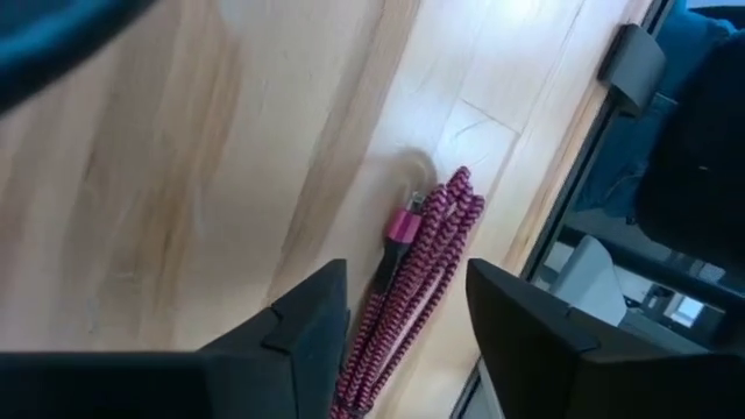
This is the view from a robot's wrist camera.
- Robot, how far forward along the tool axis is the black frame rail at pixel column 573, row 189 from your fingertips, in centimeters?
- about 10.4 cm
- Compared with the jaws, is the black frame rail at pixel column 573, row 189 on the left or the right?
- right
